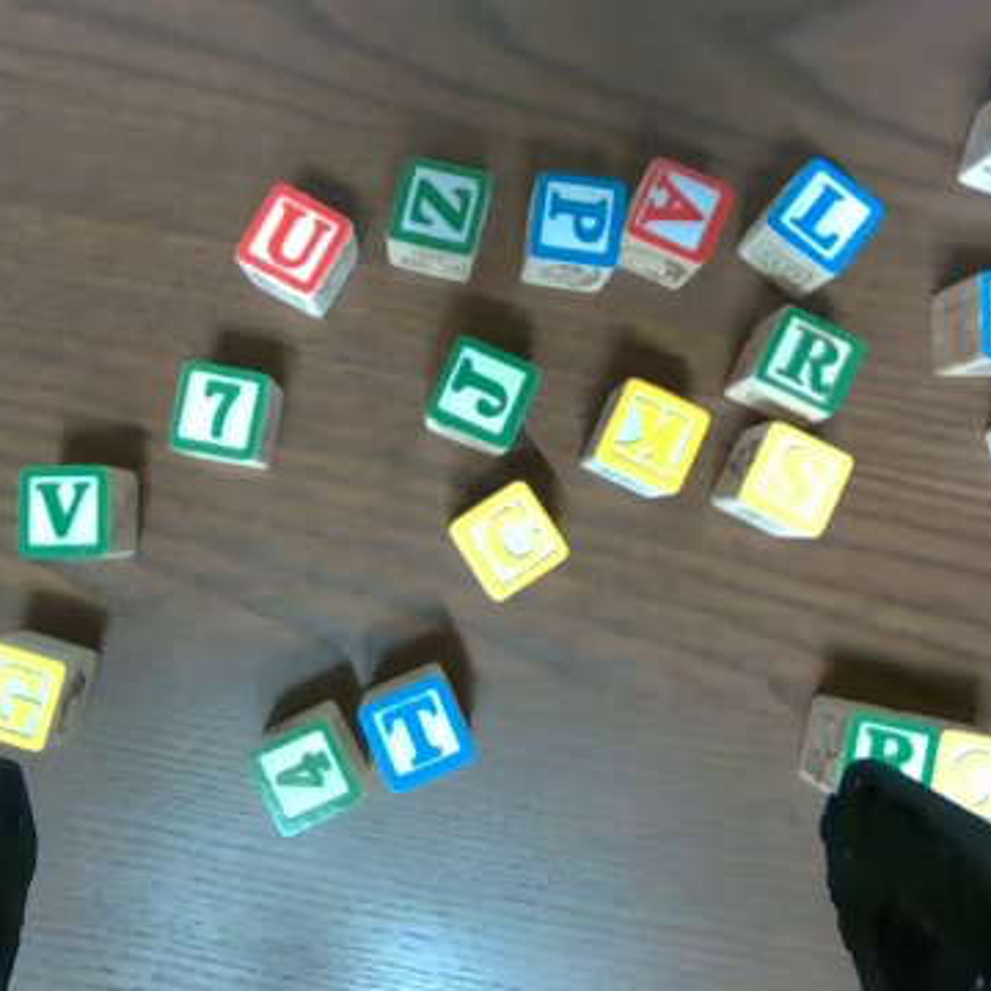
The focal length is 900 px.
Tapping the yellow-edged wooden cube at pixel <34, 673> on its left edge sends it which way, toward the centre or away from the centre of the image?
Answer: toward the centre
After a 90-degree clockwise rotation of the image, is the yellow-edged wooden cube at pixel <34, 673> positioned below or above the yellow cube at pixel <505, 535>?
Answer: above
